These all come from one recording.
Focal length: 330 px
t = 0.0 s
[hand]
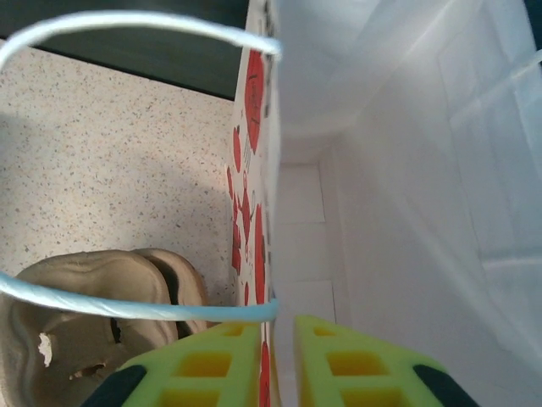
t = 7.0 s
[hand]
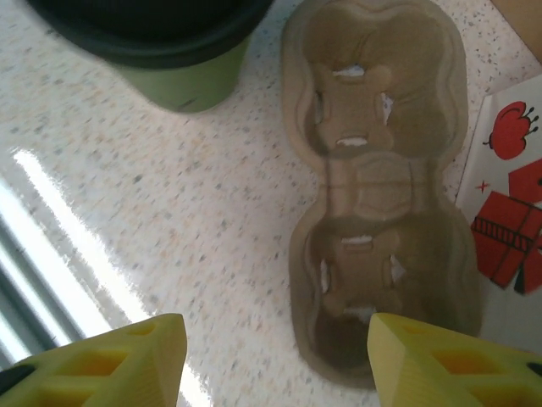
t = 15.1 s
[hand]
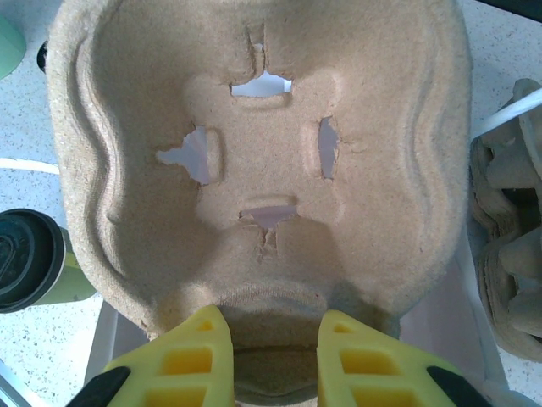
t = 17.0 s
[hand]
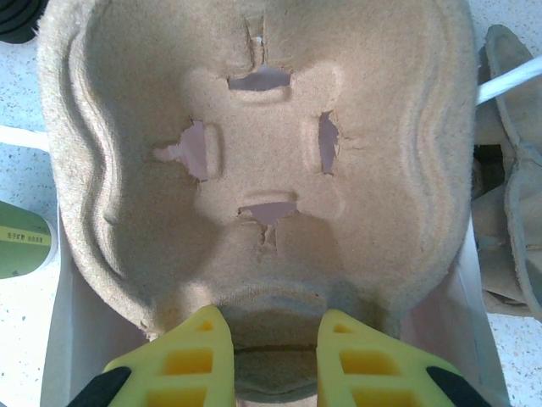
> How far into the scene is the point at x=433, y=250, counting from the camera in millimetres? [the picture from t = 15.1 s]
85
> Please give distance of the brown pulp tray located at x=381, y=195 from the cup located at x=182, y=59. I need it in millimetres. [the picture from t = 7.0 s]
119
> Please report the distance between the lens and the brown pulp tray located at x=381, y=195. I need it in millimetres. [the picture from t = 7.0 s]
174
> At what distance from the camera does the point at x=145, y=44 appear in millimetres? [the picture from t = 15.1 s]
86
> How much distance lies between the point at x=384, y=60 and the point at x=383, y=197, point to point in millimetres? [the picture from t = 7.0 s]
97
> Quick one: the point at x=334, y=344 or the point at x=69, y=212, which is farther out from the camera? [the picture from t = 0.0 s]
point at x=69, y=212
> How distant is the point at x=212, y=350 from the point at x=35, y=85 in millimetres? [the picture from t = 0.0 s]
419
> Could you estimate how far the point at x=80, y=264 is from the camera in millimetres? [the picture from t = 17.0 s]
88
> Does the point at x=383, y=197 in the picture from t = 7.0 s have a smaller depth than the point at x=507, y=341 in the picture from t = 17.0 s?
yes
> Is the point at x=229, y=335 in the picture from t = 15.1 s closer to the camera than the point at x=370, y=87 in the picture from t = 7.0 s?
yes
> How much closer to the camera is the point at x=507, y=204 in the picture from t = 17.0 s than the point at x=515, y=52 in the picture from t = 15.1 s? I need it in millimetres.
210
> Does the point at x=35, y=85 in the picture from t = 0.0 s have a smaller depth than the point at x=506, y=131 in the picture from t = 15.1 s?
no
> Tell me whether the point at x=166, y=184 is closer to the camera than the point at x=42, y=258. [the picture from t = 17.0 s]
yes
